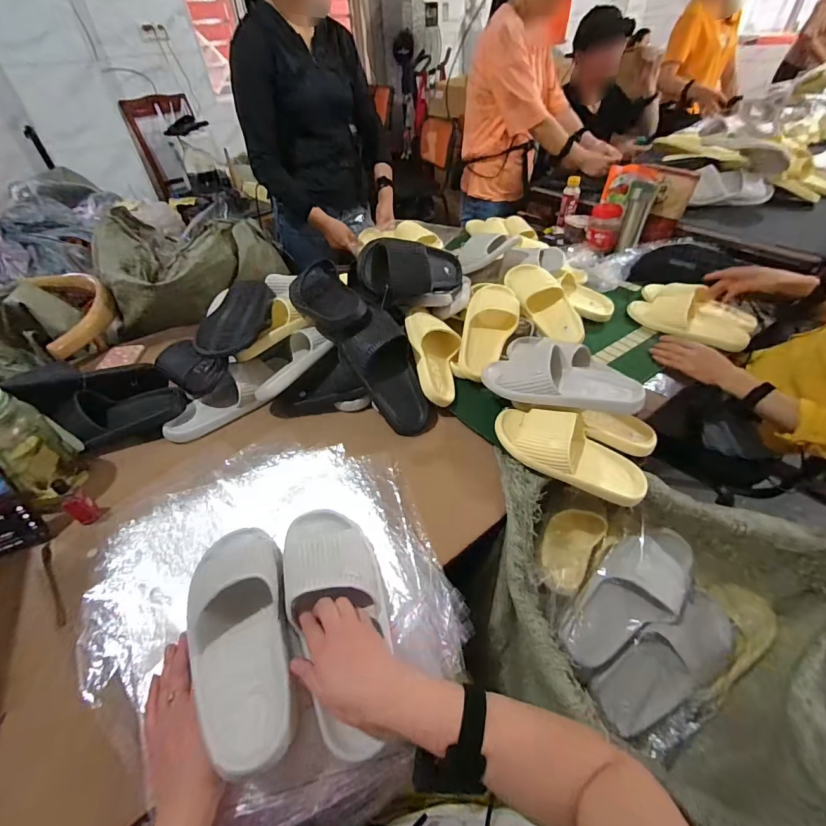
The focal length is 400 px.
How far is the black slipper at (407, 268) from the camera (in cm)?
86.0
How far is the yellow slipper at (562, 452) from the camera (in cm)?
67.0
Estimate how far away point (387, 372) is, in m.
0.73
